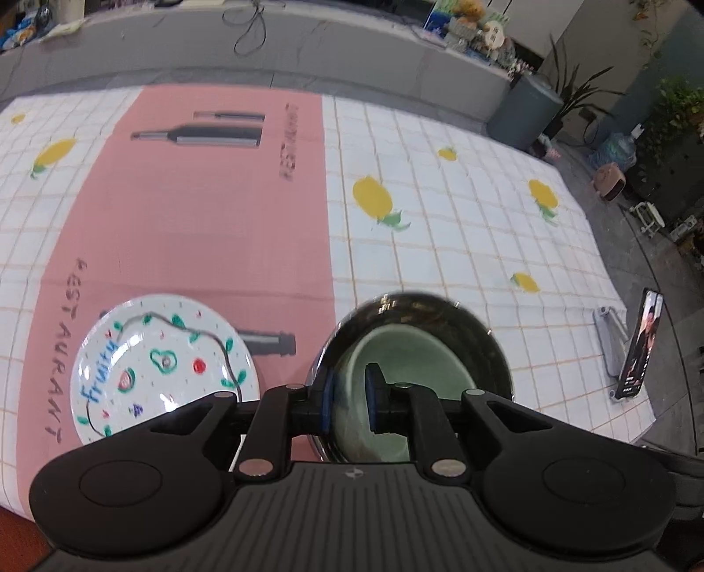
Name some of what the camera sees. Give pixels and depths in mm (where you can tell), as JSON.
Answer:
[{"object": "fruit plate", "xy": [163, 365], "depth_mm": 198}, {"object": "steel bowl", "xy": [466, 320], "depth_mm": 189}, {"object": "green bowl", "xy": [409, 352]}]

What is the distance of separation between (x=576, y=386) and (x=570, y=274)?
0.18 metres

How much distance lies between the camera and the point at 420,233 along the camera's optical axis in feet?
1.16

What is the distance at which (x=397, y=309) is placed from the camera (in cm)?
18.5

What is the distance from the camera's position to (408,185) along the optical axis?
0.39m

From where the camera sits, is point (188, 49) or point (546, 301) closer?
point (546, 301)

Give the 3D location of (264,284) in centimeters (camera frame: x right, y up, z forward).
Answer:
(-7.5, 0.9, 27.2)

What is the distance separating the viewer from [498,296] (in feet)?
1.13

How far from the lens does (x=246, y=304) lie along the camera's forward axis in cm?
25.9

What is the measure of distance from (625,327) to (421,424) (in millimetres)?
472

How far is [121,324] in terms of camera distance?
19.6 centimetres

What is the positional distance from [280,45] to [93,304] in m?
1.31

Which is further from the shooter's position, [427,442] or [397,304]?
[397,304]

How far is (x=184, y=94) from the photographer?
36.5 cm

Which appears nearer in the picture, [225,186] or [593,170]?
[225,186]

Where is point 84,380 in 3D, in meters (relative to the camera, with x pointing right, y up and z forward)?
(-0.190, -0.061, 0.168)

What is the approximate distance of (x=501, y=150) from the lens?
0.52 m

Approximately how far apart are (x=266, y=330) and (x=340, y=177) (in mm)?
199
